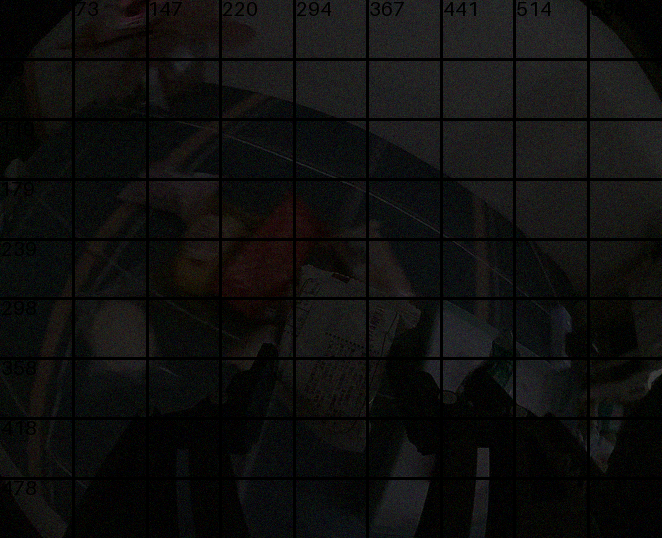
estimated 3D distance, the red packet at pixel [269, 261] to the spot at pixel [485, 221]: 38 cm.
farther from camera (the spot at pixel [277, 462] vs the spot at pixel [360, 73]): The spot at pixel [360, 73].
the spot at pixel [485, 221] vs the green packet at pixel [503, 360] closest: The green packet at pixel [503, 360].
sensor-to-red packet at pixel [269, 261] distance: 21 cm.
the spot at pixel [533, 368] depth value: 28 cm.
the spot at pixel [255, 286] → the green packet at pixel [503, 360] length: 19 cm.
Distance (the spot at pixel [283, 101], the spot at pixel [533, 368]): 61 cm.
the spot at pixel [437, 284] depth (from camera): 29 cm.
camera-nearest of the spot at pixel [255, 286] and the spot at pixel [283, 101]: The spot at pixel [255, 286].
